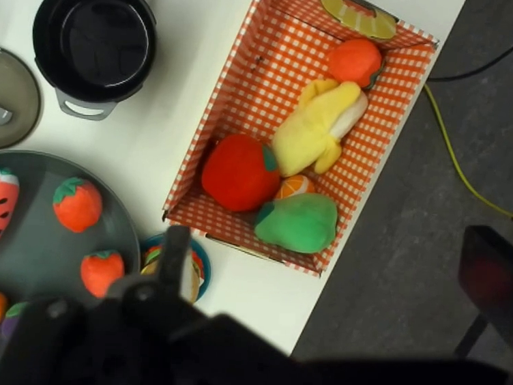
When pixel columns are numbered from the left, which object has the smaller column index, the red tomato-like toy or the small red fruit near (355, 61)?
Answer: The red tomato-like toy.
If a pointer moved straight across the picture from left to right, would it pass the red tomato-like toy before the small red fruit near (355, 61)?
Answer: Yes.
